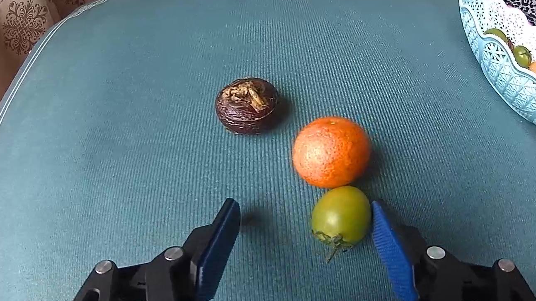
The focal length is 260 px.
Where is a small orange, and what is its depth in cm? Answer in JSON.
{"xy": [331, 149], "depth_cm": 11.5}
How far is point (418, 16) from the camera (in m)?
0.26
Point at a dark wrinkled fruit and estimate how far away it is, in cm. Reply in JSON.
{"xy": [246, 104], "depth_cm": 14.0}
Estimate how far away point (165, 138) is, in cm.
14.9
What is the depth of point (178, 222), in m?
0.12
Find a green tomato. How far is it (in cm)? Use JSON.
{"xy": [341, 216], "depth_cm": 10.6}
